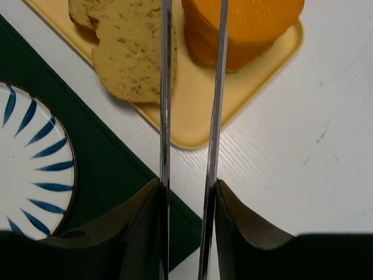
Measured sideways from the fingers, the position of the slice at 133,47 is 2.5 in left.
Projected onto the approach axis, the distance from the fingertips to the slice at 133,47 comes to 7.1 in.
